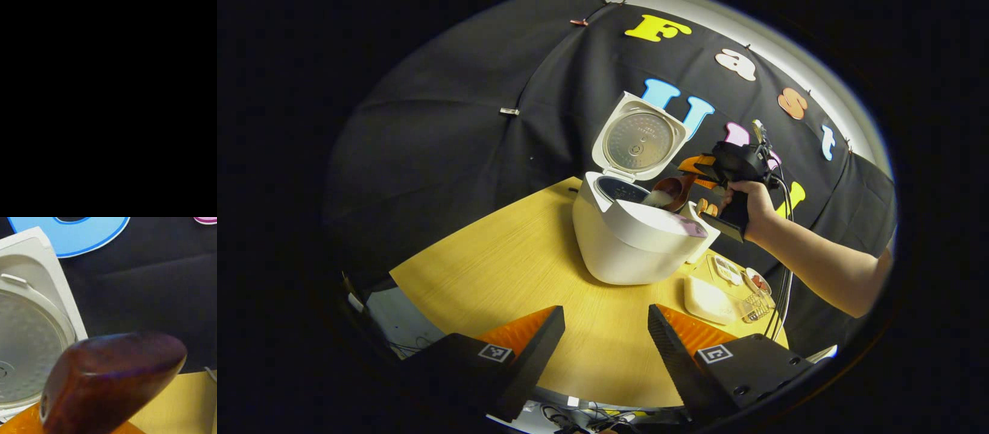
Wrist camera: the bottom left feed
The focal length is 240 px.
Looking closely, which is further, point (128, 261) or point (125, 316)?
point (125, 316)

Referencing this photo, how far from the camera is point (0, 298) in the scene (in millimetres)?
181

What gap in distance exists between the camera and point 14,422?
10.3 centimetres

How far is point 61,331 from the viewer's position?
0.226 meters

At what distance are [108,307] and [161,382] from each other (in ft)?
1.534

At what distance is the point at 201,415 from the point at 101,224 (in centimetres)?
46.9

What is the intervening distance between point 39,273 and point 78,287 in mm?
330

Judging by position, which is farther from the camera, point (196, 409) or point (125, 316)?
point (125, 316)

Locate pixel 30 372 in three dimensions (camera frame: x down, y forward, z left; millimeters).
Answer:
(64, 254, 89)

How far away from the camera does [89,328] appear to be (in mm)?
563

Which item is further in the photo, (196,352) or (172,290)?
(196,352)

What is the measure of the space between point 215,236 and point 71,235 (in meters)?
0.306

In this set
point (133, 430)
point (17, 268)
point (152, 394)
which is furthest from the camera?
point (17, 268)

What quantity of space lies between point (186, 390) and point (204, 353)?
14.9 cm

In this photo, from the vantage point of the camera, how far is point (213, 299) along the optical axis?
1.551 feet

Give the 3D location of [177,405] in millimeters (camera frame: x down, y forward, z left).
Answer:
(186, 430, -146)

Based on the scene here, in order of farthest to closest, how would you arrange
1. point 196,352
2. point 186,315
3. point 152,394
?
point 196,352, point 186,315, point 152,394

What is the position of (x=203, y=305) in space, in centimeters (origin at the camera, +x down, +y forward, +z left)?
(-4.4, 48.5, -21.5)

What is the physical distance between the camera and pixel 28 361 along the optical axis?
24.3cm

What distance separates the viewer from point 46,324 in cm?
21.7

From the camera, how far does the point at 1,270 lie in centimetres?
16.6

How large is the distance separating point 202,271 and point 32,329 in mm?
380

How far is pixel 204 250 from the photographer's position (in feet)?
1.376
